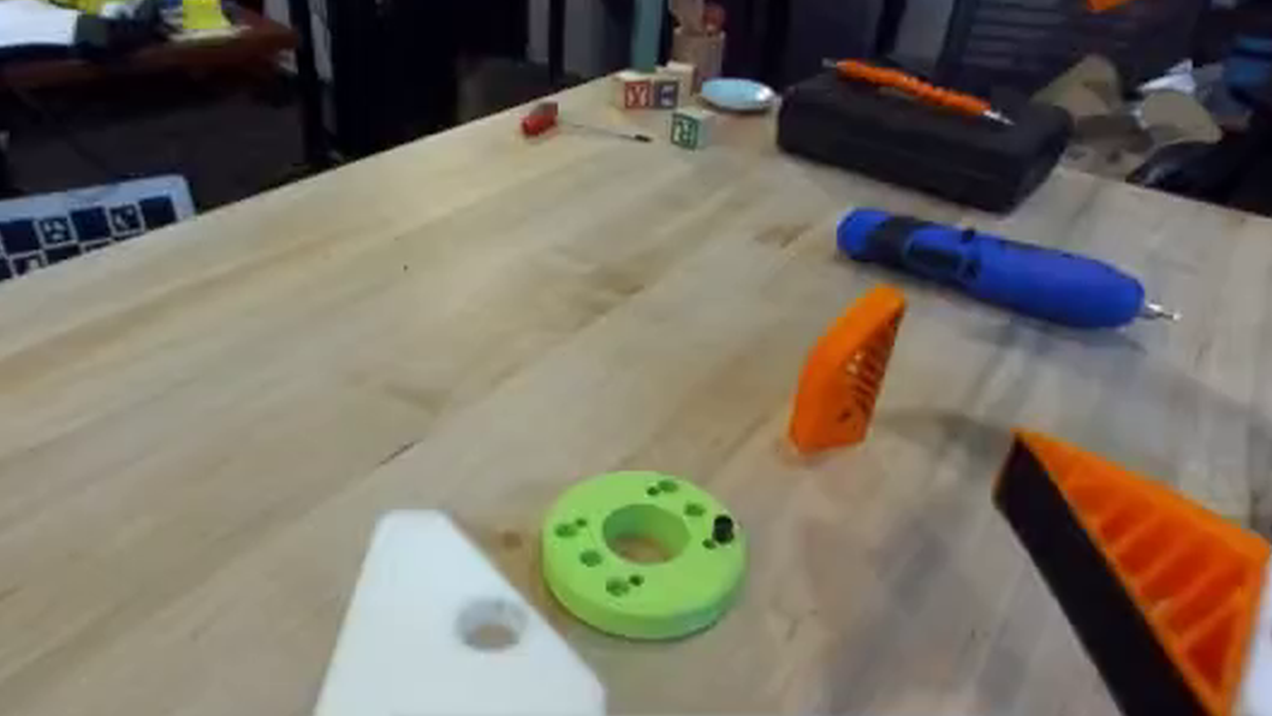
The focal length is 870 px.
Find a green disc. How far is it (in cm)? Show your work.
Position in the image: (645, 599)
Endpoints: (544, 555), (744, 555)
Size in the image = 744 - 544 = 200 px
Actual size ~ 8.6 cm
Depth = focal length * actual size / size in the image = 870 * 8.6 / 200 = 37.4 cm
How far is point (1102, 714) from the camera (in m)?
0.347
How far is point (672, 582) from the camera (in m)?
0.360
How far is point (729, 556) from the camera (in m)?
0.376
